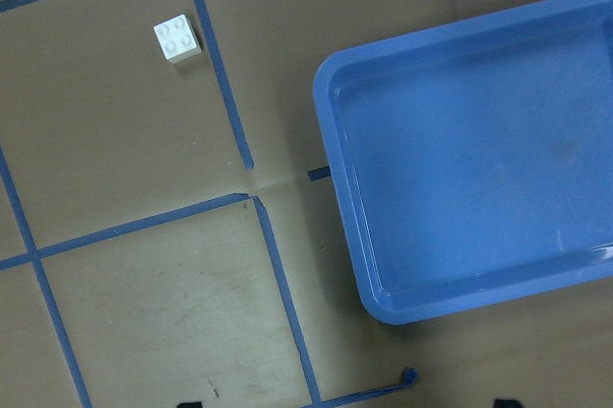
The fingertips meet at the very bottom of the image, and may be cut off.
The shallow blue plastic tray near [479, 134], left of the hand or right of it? right
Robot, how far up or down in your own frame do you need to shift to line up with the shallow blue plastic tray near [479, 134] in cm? 12.4 cm up
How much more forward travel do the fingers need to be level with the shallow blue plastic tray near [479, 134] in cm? 32.7 cm
